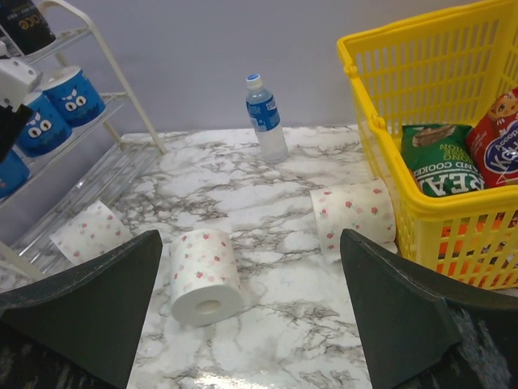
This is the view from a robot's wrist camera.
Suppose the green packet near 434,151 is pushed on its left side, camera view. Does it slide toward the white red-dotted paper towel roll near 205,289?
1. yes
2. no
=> 2
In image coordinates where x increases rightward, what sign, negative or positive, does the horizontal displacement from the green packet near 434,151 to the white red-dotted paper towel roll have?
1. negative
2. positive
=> 1
